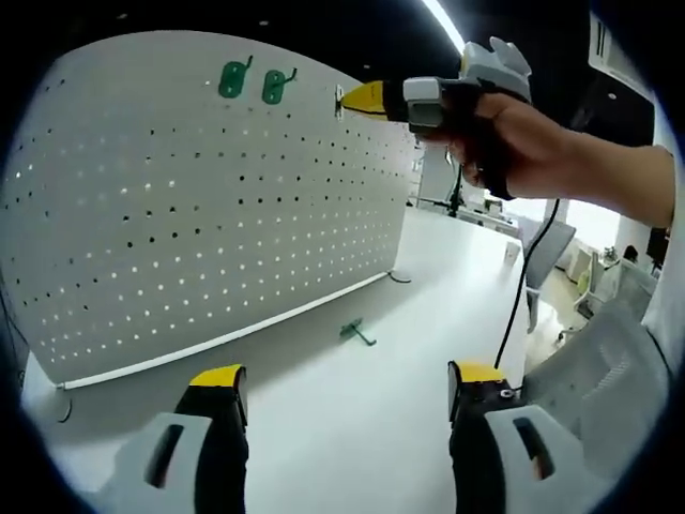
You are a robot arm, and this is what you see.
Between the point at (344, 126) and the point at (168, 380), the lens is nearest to the point at (168, 380).
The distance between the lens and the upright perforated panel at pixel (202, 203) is nineteen centimetres.
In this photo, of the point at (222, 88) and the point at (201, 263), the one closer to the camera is the point at (222, 88).
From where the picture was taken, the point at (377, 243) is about forty-six centimetres away.
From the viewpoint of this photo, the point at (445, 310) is forty-one centimetres away.
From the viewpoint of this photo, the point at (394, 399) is twenty-two centimetres away.
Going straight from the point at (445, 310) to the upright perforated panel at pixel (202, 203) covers forty-three centimetres.
